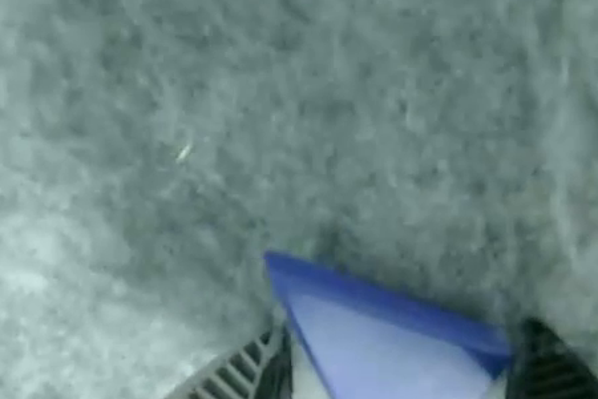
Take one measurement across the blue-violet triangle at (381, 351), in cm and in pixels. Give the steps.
Physical span ≈ 2.8 cm
Endpoints: (323, 383), (457, 312)
Apparent span = sqrt((457 - 323)^2 + (383 - 312)^2) = 152 px
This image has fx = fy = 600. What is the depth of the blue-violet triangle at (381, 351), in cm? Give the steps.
Distance = focal length * physical span / apparent span = 600 * 2.8 / 152 = 11.1 cm
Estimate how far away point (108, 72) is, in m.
0.090
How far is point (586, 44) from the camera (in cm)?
9.1
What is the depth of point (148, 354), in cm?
11.5
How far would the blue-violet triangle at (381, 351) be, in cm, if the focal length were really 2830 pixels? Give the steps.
Distance = focal length * physical span / apparent span = 2830 * 2.8 / 152 = 52.1 cm
